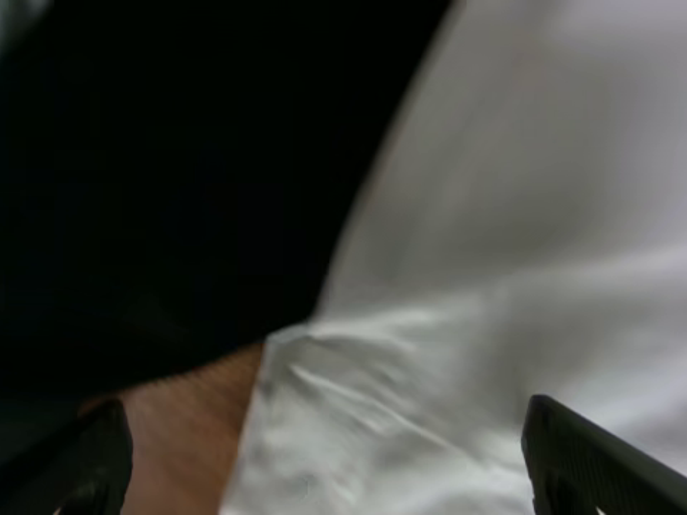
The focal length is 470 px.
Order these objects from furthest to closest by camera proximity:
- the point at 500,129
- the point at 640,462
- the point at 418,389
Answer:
1. the point at 418,389
2. the point at 500,129
3. the point at 640,462

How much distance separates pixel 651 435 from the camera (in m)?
0.107

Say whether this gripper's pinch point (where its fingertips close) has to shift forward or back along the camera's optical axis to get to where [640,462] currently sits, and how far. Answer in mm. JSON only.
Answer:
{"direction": "back", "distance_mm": 28}

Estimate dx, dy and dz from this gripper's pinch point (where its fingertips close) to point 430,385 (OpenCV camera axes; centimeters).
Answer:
(2.4, -0.3, 1.6)

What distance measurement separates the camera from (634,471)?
0.211ft

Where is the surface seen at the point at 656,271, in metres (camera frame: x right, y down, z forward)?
(0.067, 0.003, 0.100)

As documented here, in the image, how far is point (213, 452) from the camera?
0.123m

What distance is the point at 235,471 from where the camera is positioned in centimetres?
12.3

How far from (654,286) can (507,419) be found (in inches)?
1.72

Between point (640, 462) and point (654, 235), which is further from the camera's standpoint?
point (654, 235)

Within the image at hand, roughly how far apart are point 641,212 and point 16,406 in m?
0.145

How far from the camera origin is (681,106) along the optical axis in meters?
0.089

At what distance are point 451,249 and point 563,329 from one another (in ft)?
0.103

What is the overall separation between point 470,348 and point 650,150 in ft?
0.179

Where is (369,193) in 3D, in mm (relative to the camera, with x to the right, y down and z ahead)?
(6, -14, 99)

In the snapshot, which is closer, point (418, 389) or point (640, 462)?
point (640, 462)

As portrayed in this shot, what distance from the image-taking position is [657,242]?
0.099m

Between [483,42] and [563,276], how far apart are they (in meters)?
0.052

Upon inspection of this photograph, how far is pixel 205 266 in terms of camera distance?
3.99 inches

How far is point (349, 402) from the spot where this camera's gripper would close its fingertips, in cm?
2.0

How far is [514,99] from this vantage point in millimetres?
90

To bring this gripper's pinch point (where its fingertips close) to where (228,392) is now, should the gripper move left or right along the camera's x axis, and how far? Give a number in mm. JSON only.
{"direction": "left", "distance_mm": 26}

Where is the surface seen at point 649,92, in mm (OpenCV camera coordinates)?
(57, -31, 88)

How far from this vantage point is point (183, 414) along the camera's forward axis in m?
0.122

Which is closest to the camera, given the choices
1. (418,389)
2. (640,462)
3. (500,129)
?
(640,462)

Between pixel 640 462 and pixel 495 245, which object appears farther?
pixel 495 245

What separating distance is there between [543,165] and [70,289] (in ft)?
0.345
